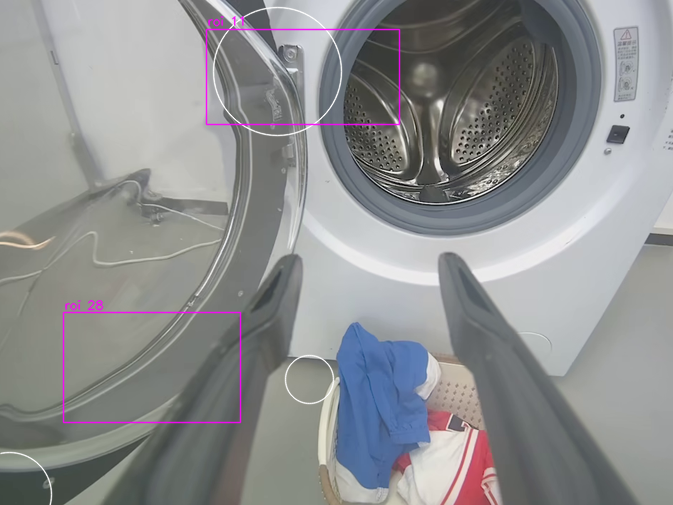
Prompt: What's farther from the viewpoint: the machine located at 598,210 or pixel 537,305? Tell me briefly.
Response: Pixel 537,305 is further away.

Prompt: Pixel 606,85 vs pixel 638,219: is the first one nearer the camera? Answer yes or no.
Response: yes

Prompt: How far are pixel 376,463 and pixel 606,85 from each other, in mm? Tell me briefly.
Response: It comes to 560 mm.

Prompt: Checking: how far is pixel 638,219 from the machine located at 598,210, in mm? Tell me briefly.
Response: 56 mm or so.

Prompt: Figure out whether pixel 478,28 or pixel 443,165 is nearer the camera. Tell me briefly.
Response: Looks like pixel 478,28.

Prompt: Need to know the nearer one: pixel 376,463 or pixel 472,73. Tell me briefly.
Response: It looks like pixel 376,463 is nearer.

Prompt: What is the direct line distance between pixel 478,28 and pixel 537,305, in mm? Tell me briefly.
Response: Close to 538 mm.

